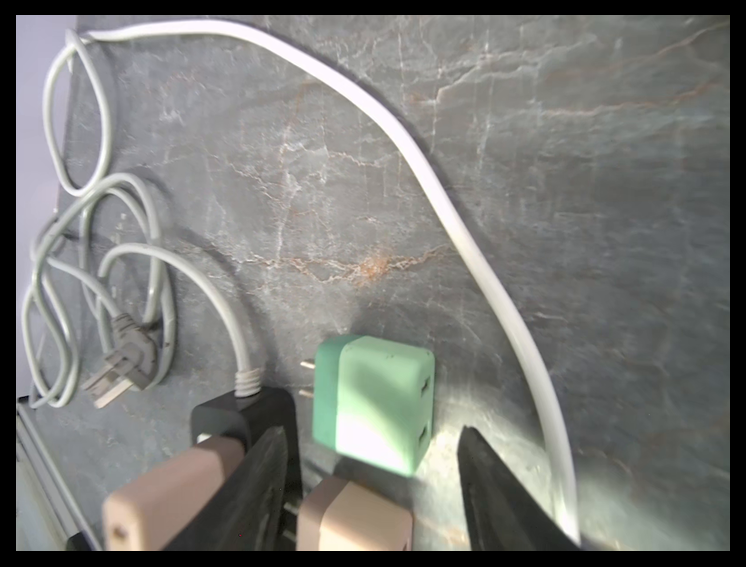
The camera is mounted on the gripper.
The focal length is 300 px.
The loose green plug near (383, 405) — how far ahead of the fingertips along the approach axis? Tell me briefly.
About 1.7cm.
